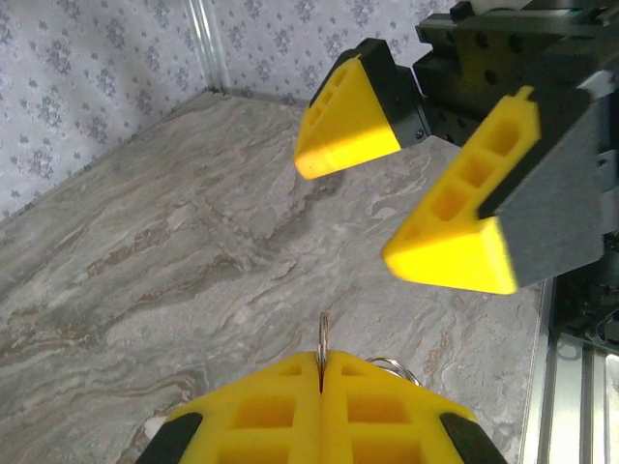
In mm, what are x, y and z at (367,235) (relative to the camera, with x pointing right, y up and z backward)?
(68, -3, -492)

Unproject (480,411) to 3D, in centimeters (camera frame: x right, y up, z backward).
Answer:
(14.6, -15.7, -33.0)

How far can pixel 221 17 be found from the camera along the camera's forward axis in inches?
31.46

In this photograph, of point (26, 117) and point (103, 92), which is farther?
point (103, 92)

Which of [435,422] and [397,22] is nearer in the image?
[435,422]

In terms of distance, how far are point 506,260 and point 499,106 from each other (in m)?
0.044

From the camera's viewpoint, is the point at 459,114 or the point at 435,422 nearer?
the point at 435,422

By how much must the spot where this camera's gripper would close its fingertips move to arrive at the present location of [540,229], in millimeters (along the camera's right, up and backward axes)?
(61, 36, -11)

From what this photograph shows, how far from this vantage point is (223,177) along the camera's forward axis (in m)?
0.607

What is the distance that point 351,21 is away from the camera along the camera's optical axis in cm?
68.2

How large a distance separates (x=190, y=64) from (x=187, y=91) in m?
0.058

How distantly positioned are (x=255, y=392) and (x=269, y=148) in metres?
0.618

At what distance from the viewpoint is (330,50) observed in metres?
0.737

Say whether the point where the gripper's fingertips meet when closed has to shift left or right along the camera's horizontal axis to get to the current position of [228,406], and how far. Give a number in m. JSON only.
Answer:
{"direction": "left", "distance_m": 0.016}

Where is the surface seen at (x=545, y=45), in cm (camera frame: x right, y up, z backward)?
(7.1, 5.7, -11.5)

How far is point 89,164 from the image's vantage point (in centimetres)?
68.1

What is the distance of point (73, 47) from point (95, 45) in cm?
4.0

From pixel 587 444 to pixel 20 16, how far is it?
0.839 meters

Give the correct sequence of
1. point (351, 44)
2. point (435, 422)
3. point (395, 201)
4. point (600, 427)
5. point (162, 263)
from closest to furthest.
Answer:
point (435, 422), point (600, 427), point (162, 263), point (395, 201), point (351, 44)

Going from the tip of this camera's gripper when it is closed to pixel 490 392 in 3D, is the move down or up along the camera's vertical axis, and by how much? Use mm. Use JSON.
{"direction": "down", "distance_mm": 110}

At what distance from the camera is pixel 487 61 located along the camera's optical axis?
0.461ft

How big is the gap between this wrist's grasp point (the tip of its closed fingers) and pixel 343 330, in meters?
0.313

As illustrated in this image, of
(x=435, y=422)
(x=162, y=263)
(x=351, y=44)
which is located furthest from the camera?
(x=351, y=44)

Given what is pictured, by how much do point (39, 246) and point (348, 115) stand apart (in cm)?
52.4

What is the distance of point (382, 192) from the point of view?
552 millimetres

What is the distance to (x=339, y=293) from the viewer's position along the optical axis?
430mm

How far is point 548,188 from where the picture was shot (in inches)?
3.85
